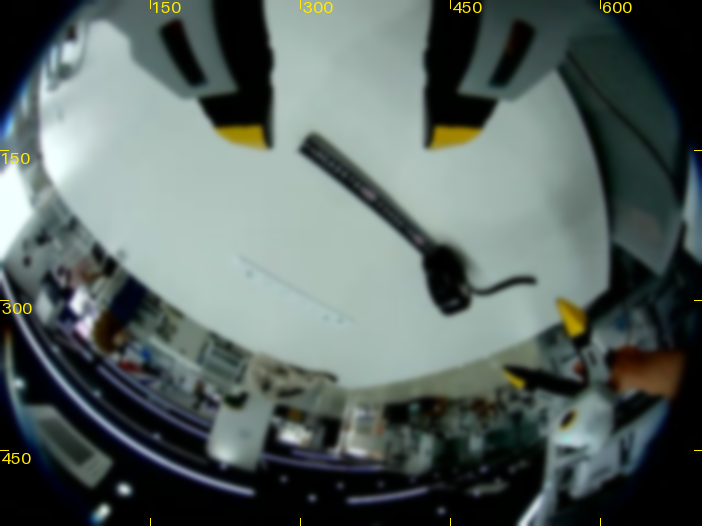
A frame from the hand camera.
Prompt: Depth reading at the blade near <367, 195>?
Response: About 28.0 cm.

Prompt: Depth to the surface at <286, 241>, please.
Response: About 37.5 cm.

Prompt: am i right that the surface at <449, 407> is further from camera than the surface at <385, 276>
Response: Yes.

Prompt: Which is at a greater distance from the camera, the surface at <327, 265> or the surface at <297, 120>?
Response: The surface at <327, 265>.

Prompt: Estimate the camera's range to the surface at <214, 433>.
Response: About 351.0 cm.

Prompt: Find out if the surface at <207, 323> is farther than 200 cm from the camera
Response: No.

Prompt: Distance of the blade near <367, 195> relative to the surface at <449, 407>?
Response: About 531.0 cm.

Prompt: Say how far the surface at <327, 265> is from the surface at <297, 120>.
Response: About 24.2 cm.

